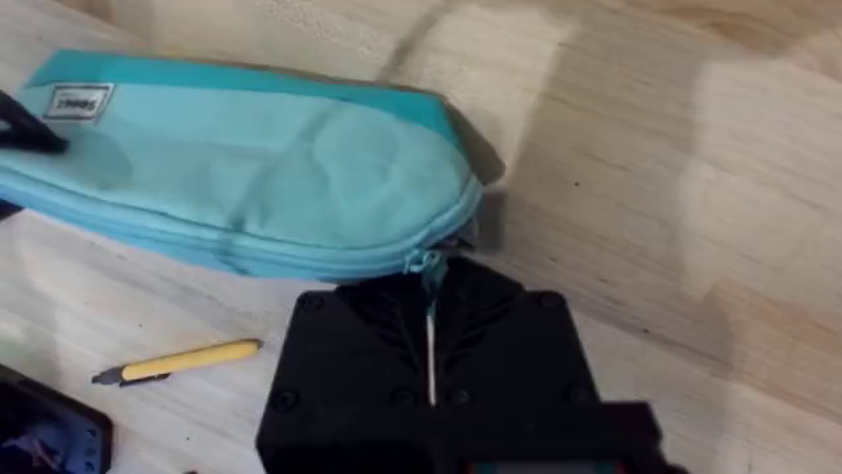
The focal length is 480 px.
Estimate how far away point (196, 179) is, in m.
0.19
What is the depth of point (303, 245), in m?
0.18
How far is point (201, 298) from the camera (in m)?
0.30
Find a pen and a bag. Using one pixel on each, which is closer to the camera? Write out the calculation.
Pen: at (178, 362), depth ≈ 31.9 cm
Bag: at (250, 157), depth ≈ 19.6 cm
Compare the depths: 19.6 < 31.9
Answer: bag
